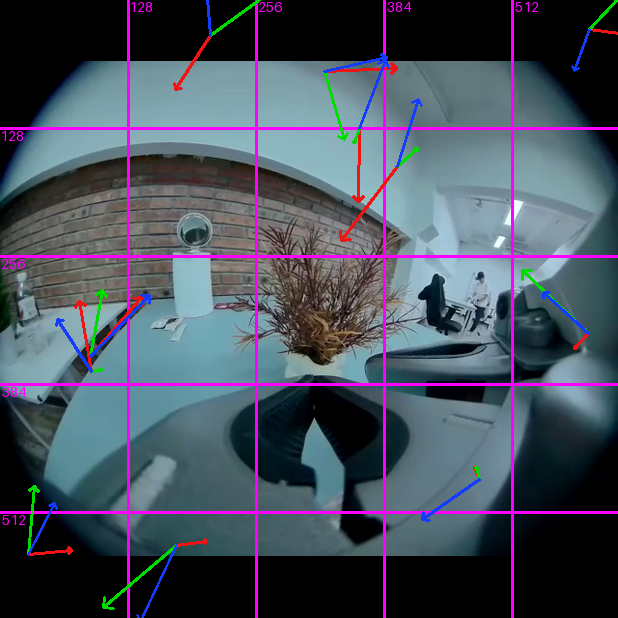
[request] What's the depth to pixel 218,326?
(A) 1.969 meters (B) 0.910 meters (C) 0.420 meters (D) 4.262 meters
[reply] C
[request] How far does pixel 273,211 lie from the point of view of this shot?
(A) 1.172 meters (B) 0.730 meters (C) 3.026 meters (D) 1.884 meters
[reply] B
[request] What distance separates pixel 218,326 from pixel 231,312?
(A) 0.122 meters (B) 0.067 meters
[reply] A
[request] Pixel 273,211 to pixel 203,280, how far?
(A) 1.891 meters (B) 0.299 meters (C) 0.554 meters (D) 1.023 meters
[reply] C
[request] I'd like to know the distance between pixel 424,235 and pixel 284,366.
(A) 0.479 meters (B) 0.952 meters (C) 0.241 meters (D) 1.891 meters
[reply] D
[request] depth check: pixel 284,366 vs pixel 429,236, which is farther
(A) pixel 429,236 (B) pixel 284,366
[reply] A
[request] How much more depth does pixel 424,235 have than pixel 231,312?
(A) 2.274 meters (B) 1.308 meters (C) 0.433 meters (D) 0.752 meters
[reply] D
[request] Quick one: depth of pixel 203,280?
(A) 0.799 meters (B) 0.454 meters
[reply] B
